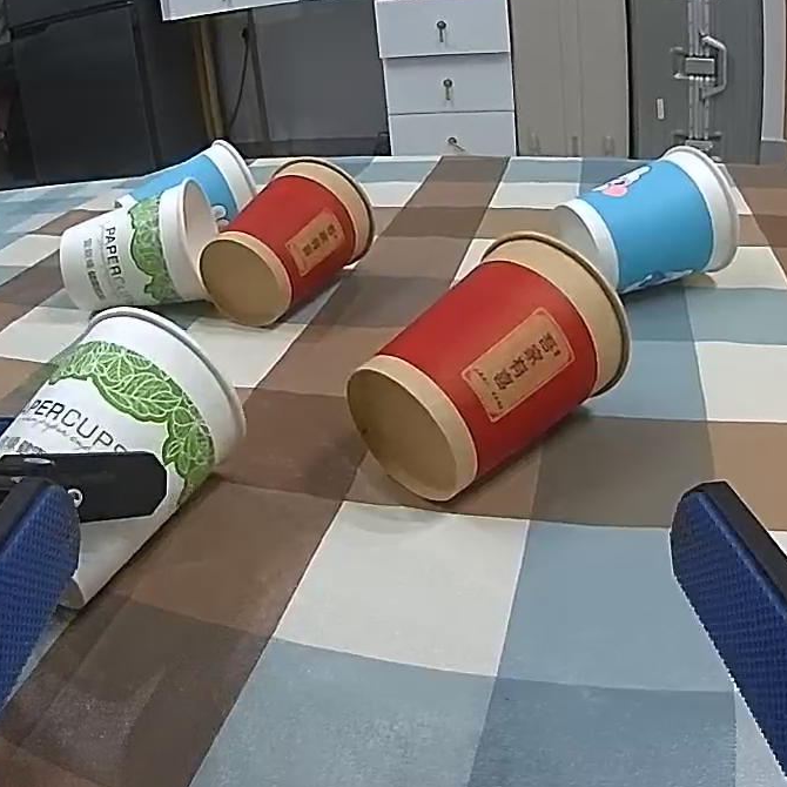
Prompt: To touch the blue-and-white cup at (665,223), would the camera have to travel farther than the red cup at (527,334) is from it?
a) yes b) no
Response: a

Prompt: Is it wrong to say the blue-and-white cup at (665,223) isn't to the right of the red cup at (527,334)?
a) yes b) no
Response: a

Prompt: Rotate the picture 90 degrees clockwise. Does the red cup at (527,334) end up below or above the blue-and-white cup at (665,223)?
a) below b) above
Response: b

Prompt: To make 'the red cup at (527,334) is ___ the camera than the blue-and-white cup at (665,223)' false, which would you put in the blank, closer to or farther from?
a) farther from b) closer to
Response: a

